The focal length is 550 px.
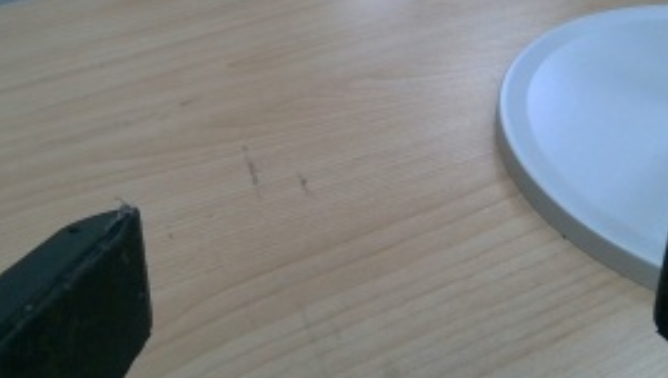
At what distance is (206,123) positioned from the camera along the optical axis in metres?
0.294

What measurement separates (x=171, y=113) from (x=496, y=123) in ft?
0.573

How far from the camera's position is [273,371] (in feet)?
0.620

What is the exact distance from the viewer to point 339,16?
0.363 metres

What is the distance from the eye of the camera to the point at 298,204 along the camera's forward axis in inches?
9.64

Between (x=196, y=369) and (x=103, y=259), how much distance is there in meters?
0.127

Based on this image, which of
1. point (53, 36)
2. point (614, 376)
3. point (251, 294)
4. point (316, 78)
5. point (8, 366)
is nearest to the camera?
point (8, 366)

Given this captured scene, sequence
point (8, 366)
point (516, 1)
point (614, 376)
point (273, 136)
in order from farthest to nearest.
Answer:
1. point (516, 1)
2. point (273, 136)
3. point (614, 376)
4. point (8, 366)

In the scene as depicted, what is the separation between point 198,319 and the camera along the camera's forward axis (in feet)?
0.681

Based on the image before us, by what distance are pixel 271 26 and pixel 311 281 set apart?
8.27 inches

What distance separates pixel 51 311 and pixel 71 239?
17 mm

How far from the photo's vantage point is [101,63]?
0.349 m

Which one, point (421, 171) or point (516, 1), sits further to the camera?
point (516, 1)

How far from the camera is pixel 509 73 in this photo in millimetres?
279

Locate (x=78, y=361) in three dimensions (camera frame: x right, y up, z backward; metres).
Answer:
(-0.034, -0.023, -0.073)

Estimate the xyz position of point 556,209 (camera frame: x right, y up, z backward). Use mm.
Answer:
(89, -8, -215)

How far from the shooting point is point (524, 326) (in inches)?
7.52

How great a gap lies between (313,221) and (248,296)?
0.044m

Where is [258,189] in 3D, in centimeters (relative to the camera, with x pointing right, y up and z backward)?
(-3.5, 0.0, -25.4)

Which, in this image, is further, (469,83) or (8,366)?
(469,83)

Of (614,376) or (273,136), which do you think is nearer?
(614,376)

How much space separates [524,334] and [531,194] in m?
0.065

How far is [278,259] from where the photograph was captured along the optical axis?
224 mm
